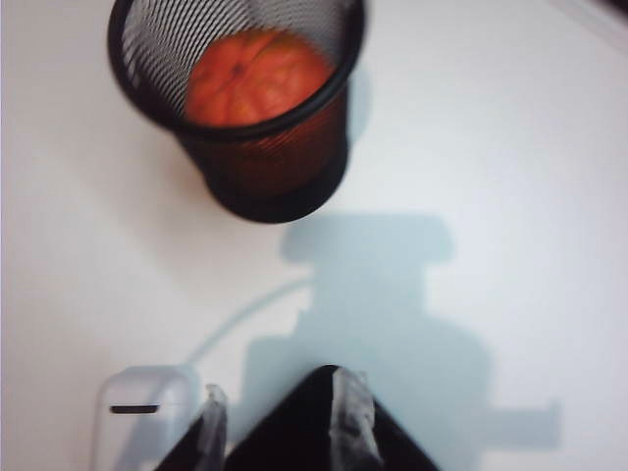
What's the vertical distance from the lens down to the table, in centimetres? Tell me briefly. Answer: The camera is 22.8 cm above the table.
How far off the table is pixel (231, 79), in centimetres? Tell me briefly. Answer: Pixel (231, 79) is 7.5 cm above the table.
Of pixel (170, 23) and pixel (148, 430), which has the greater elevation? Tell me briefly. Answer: The one that's higher is pixel (170, 23).
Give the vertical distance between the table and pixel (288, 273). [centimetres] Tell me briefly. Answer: Pixel (288, 273) is 0.0 cm above the table.
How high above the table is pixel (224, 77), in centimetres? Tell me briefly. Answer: Measured up from the table, pixel (224, 77) is at 7.5 cm.
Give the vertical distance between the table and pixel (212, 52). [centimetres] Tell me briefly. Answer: Relative to the table, the height of pixel (212, 52) is 7.2 cm.
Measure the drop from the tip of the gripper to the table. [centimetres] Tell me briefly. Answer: To bring its tips level with the table, the hand must descend 12.7 cm.
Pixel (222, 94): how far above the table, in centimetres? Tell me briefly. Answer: Pixel (222, 94) is 7.5 cm above the table.
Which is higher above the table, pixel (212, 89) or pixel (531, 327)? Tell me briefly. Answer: Of pixel (212, 89) and pixel (531, 327), pixel (212, 89) is higher.
